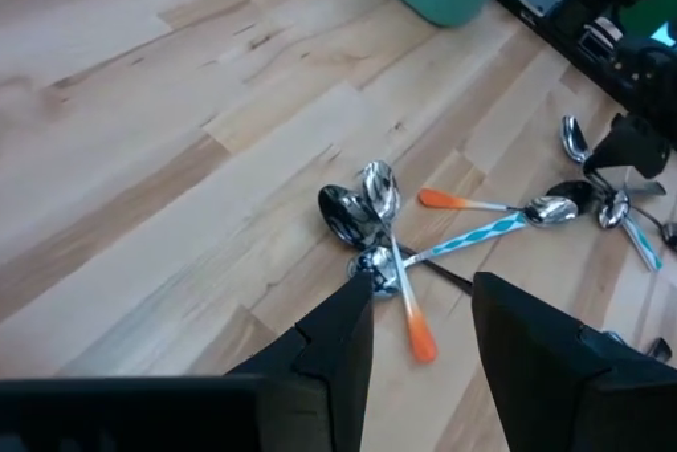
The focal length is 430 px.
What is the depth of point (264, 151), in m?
0.366
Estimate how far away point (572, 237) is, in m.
0.455
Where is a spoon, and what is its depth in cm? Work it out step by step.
Position in the image: (382, 192)
Edge pixels: (372, 161), (433, 359)
Size in pixels = √((433 − 372)² + (359 − 161)²) = 207 px
Real size ≈ 17.0 cm
Distance = focal length × real size / size in pixels = 430 × 17.0 / 207 = 35.3 cm
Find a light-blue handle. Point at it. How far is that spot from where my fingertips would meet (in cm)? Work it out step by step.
Where the fingertips would meet: at (424, 292), depth ≈ 11.0 cm
Light-blue handle: at (652, 260), depth ≈ 48.4 cm
Ahead = object depth − fingertip depth = 48.4 − 11.0 = 37.4 cm
Right of the fingertips ≈ 29.4 cm
Down from the fingertips ≈ 2.9 cm
Total distance = √(ahead² + right² + down²) = √(37.4² + 29.4² + 2.9²) = 47.7 cm
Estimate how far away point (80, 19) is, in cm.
35.9
